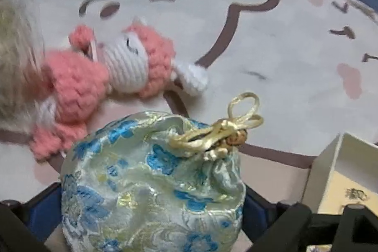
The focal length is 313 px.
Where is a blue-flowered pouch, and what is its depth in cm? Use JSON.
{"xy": [144, 197], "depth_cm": 10.8}
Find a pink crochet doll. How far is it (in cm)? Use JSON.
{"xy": [98, 79], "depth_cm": 21.1}
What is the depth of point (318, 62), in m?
0.28
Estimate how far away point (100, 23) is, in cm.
28.5
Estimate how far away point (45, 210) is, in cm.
11.0
